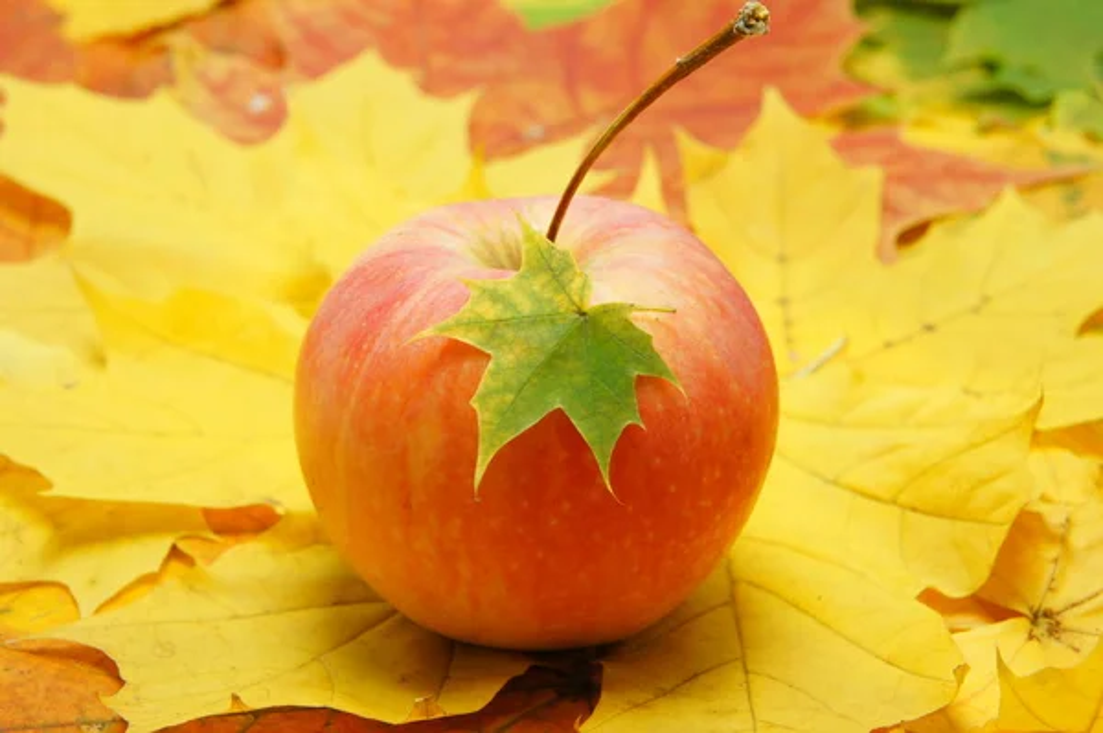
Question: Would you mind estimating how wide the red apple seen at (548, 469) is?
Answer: Roughly 7.3 centimetres.

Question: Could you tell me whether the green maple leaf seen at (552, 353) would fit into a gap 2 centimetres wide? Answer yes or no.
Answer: No.

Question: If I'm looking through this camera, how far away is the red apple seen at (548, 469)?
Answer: Roughly 30.5 centimetres.

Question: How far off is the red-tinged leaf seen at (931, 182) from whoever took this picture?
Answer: Roughly 46.8 centimetres.

